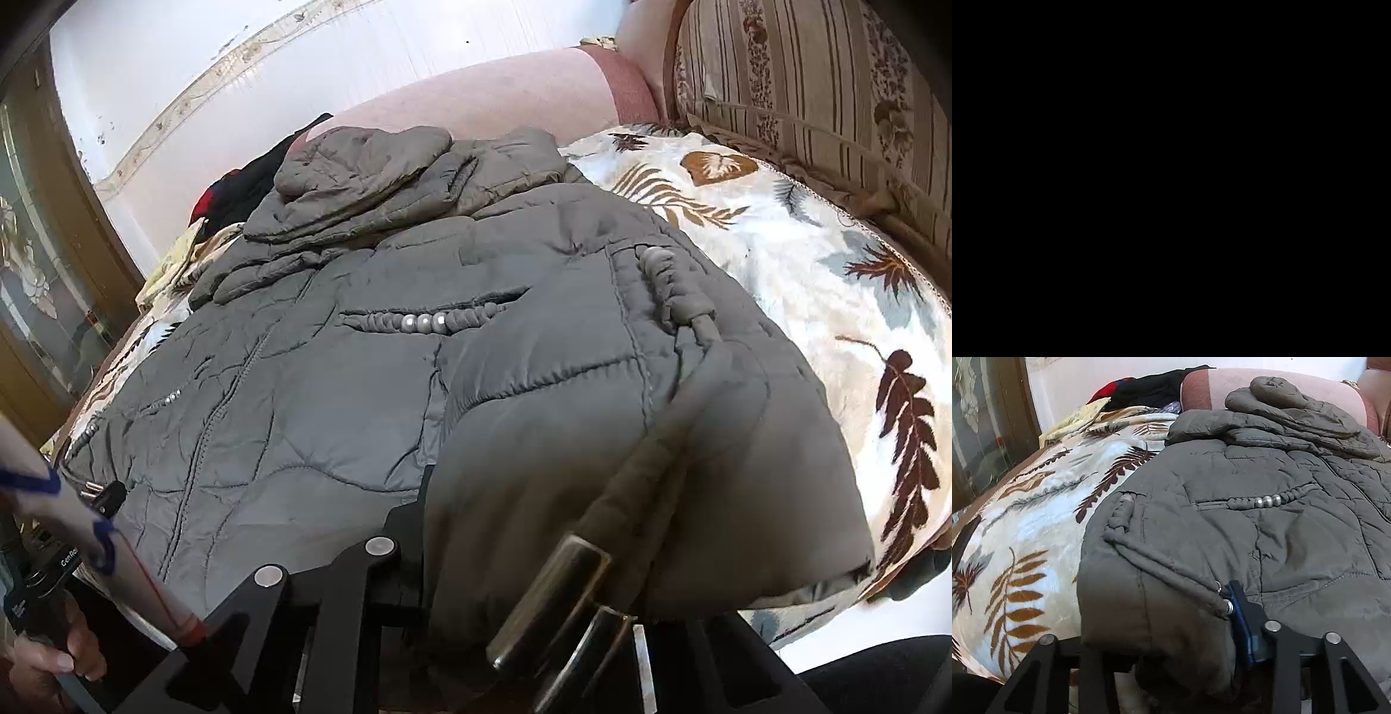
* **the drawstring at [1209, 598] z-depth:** 0.083m
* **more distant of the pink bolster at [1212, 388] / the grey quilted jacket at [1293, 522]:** the pink bolster
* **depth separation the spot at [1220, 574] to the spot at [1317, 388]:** 0.341m
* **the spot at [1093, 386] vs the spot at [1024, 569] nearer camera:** the spot at [1024, 569]
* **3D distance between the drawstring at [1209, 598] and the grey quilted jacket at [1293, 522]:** 0.098m
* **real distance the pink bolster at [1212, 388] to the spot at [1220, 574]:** 0.673m
